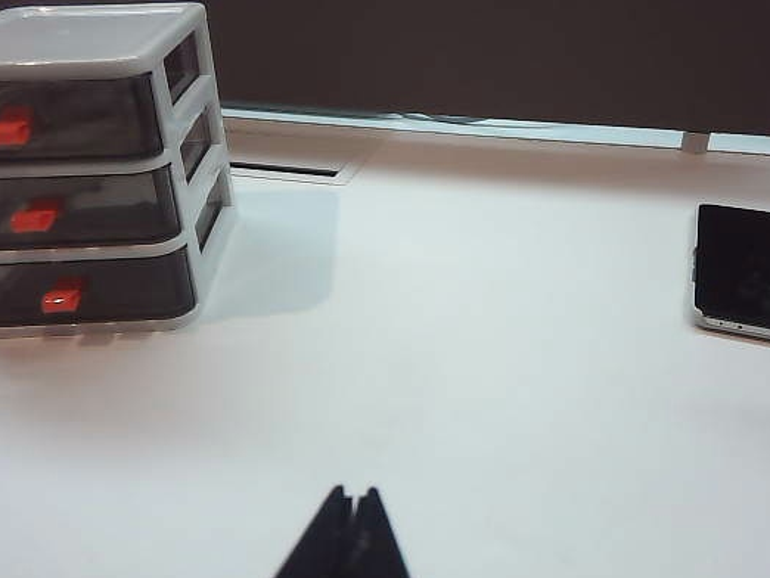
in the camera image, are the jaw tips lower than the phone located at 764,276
yes
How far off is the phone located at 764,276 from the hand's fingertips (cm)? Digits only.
39.5
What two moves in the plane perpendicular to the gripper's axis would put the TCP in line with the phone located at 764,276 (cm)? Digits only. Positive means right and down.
21.8, 15.0
